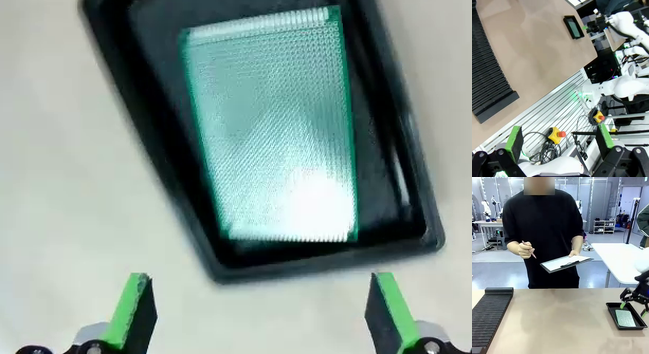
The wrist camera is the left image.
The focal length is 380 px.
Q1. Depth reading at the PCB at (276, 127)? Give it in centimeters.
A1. 18.4

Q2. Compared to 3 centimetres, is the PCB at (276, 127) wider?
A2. Yes.

